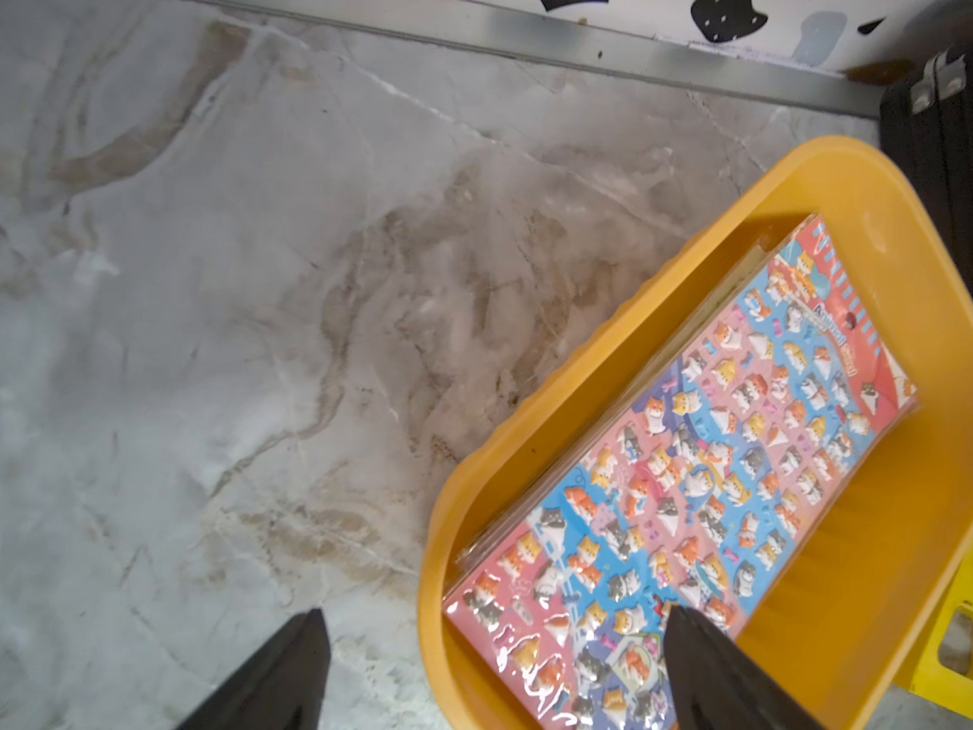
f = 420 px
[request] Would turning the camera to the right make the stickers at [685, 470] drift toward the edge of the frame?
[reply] no
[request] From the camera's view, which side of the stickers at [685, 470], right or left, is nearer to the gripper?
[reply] left
